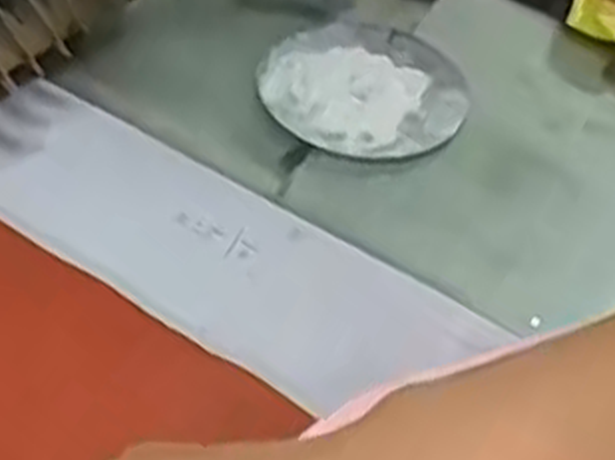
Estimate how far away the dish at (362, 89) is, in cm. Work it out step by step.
Edge pixels: (257, 69), (467, 114)
Physical span: about 8.7 cm
Span in pixels = sqrt((467 - 257)^2 + (114 - 69)^2) = 215 px
Focal length: about 1170 px
Depth = focal length * physical span / span in pixels = 1170 * 8.7 / 215 = 47.3 cm
